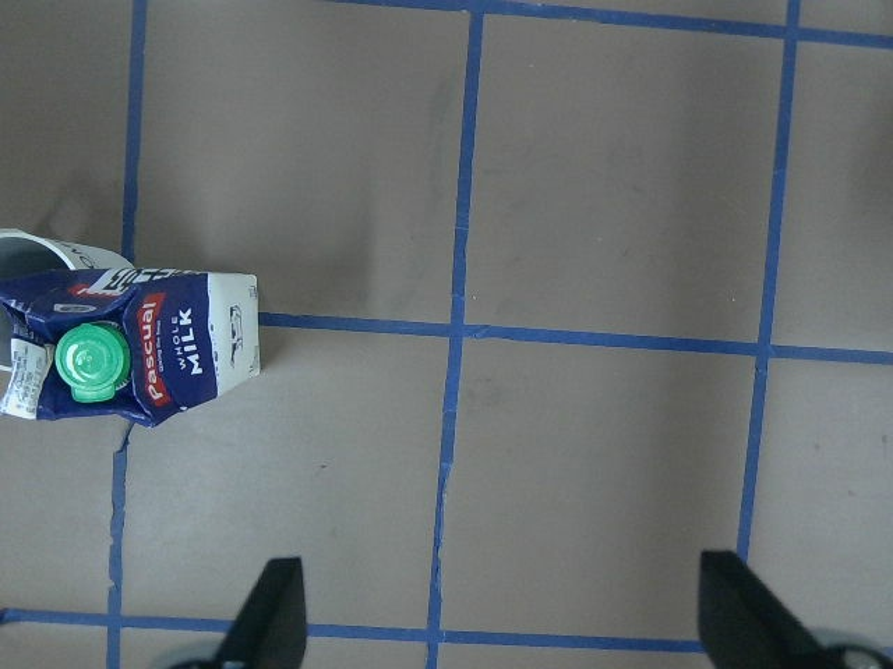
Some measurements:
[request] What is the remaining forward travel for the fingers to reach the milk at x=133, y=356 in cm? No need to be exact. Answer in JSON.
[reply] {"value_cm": 17}
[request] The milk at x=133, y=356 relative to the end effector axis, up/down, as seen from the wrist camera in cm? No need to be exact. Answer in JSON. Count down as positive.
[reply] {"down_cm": -3}
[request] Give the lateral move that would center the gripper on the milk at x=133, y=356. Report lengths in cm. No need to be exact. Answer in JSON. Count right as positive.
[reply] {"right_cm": -17}
